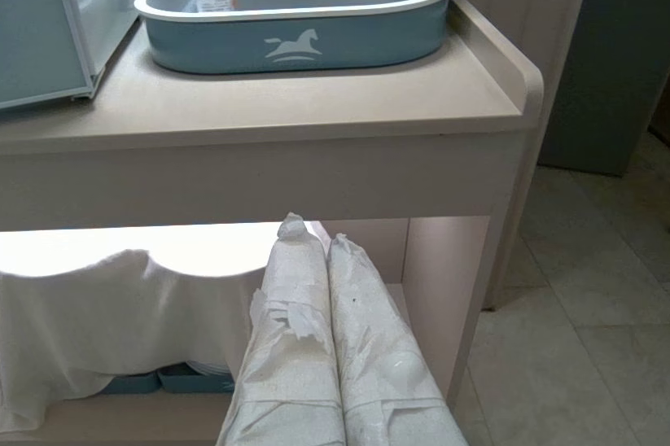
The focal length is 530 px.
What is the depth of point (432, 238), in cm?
76.2
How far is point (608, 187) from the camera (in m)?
1.86
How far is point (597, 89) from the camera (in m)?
1.78
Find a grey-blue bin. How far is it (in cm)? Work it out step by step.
Location: (289, 32)
Endpoints: (148, 34), (445, 34)
Apparent size = 445 - 148 = 297 px
True size ~ 31.4 cm
Distance from the camera = focal length * true size / apparent size = 530 * 31.4 / 297 = 56.0 cm
